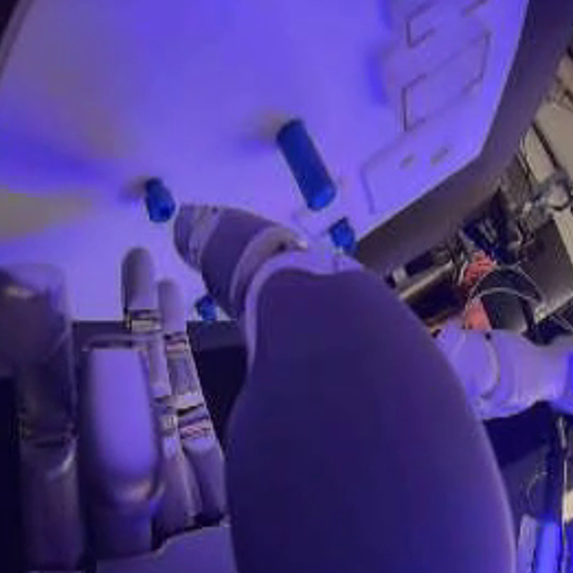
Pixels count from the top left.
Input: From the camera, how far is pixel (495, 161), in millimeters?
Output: 411 millimeters
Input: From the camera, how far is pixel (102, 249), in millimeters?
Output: 154 millimeters
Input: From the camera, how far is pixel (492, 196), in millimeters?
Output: 616 millimeters
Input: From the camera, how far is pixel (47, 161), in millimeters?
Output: 93 millimeters
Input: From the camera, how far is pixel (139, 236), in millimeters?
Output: 166 millimeters
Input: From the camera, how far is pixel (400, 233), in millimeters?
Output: 486 millimeters
